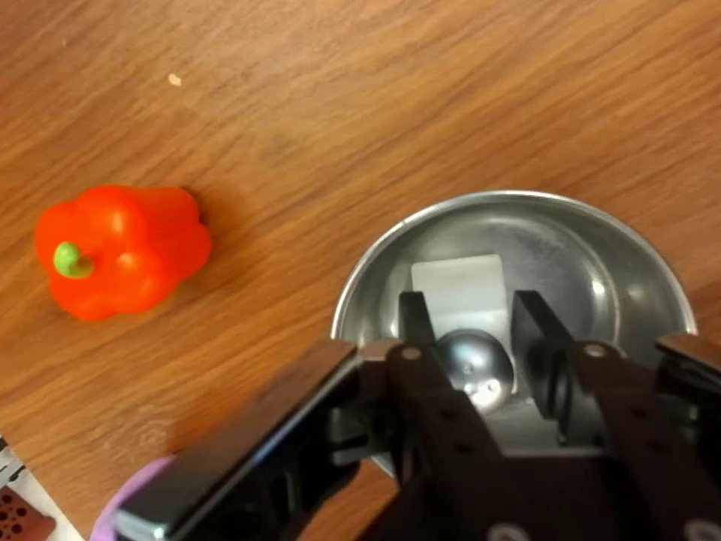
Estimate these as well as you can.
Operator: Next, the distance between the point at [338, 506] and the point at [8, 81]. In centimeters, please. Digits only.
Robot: 23.9
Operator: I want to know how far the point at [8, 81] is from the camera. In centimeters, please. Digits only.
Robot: 23.6
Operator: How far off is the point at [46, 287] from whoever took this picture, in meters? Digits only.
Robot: 0.261
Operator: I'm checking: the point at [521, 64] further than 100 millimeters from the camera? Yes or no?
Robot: Yes.
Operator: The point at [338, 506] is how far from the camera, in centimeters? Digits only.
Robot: 26.9
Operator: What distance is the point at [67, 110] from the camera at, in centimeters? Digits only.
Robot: 23.4
